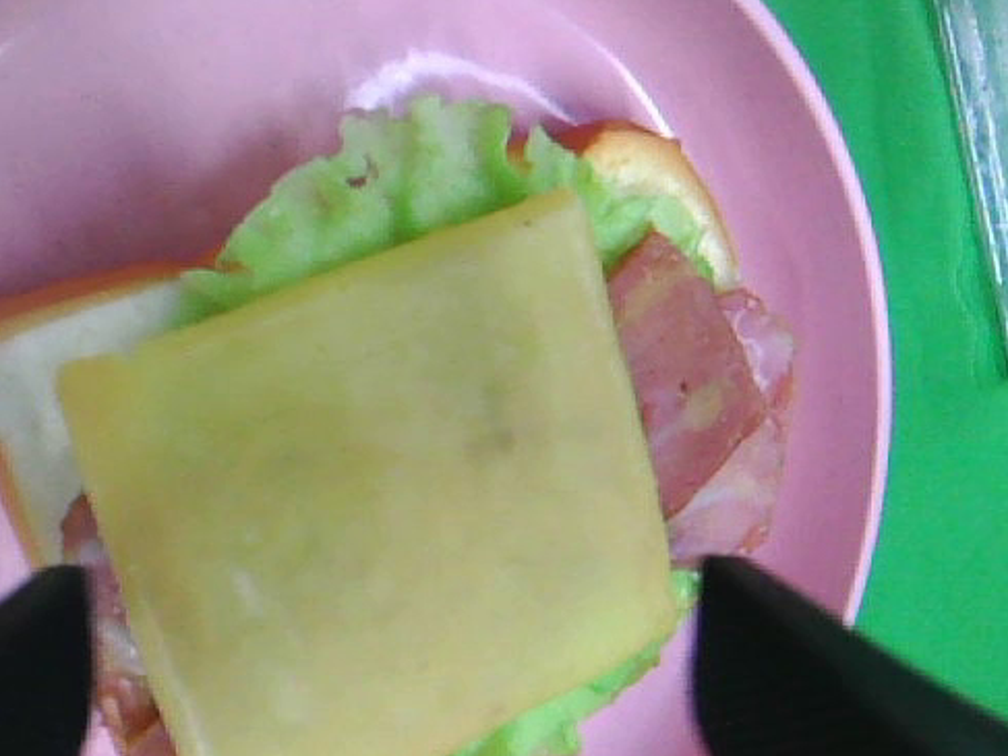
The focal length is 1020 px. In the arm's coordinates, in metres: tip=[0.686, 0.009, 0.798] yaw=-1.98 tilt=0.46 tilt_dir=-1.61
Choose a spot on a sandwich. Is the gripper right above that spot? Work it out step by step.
Sandwich: at (392, 471)
Spot straight below the gripper: (314, 560)
Offset right in the image ≈ 0.013 m
Offset up in the image ≈ 0.011 m
Image right, in the arm's axes = (cos(yaw), sin(yaw)) = (cos(-1.98), sin(-1.98)) = (-0.398, -0.917)
Image up, in the arm's axes = (-sin(yaw), cos(yaw)) = (0.917, -0.398)
Move = offset right × image right + offset up × image up = 0.013 × (-0.398, -0.917) + 0.011 × (0.917, -0.398) = (0.005, -0.016) m
Goal = tip + move = (0.686, 0.009) + (0.005, -0.016) = (0.691, -0.007) m
Distance to move = √(0.005² + (-0.016)²) = 0.017 m
Lined up (within 0.02 m)? 0.017 < 0.02, so yes
